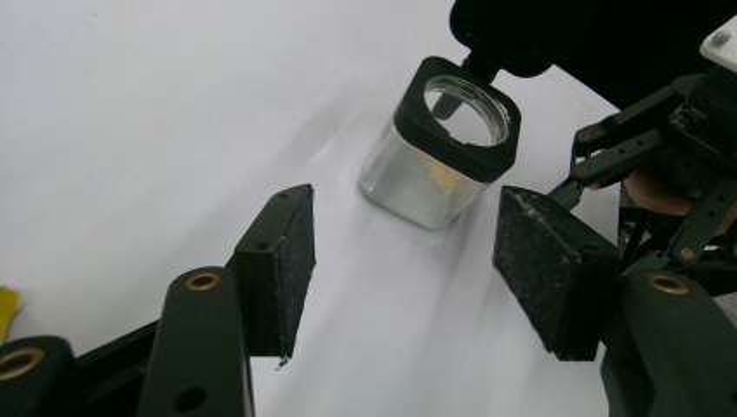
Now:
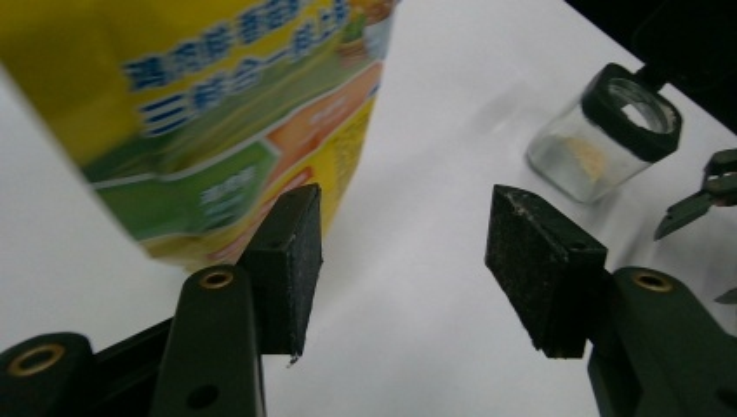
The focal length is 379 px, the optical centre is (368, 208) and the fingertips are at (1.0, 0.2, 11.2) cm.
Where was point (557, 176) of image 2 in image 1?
[400, 202]
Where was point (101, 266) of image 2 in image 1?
out of view
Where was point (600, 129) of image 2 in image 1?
[426, 153]
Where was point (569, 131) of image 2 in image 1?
[399, 152]
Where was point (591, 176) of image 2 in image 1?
[445, 187]
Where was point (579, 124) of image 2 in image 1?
[405, 146]
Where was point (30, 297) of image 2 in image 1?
out of view
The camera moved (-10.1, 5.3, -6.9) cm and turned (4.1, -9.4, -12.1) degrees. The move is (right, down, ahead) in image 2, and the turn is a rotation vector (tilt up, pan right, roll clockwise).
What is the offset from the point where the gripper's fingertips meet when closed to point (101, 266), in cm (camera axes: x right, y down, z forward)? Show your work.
Match in image 1: out of view, so can't triangulate
Estimated depth ≈ 18.8 cm
Right of the camera ≈ -13.4 cm
Down from the camera ≈ 2.9 cm
Offset = (right, down, depth) - fingertips = (-13.4, 2.9, 18.8) - (1.0, 0.2, 11.2) = (-14.4, 2.7, 7.6) cm
If I closed now, would that point be between the fingertips? no
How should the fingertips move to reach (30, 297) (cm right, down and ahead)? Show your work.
Match in image 1: out of view, so can't triangulate
Estimated depth ≈ 17.3 cm
Right of the camera ≈ -15.6 cm
Down from the camera ≈ 4.1 cm
Offset = (right, down, depth) - fingertips = (-15.6, 4.1, 17.3) - (1.0, 0.2, 11.2) = (-16.6, 3.9, 6.1) cm
If I closed now, would that point be between the fingertips? no
